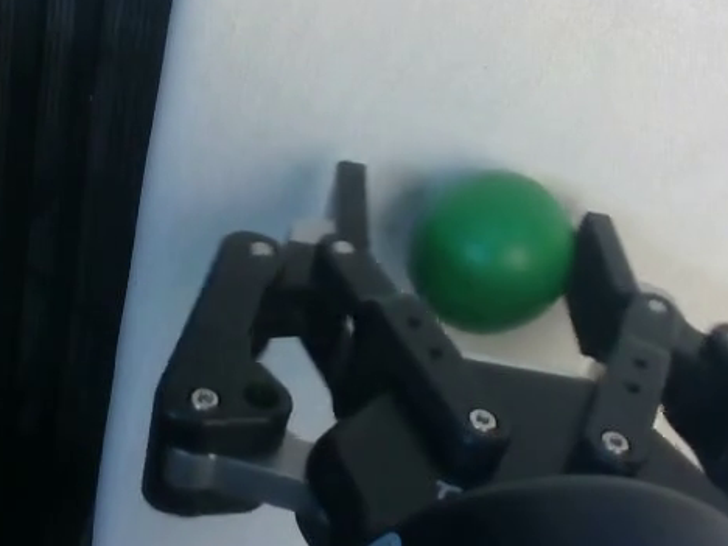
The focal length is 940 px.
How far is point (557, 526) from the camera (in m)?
0.115
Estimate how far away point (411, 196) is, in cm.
27.1
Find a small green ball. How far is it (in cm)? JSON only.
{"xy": [492, 252], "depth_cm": 22.8}
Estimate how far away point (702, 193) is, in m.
0.262
